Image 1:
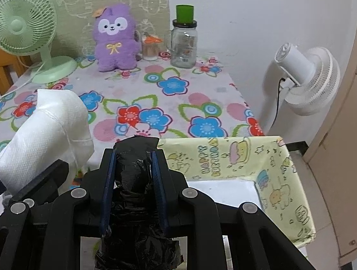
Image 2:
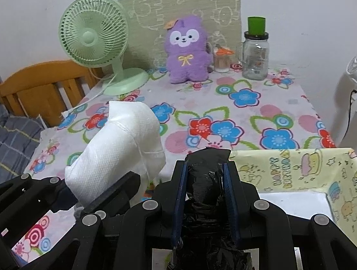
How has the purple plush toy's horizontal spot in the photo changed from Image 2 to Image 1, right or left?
Left
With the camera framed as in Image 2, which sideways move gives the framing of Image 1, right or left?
Right
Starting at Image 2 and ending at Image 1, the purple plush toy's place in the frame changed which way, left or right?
Left
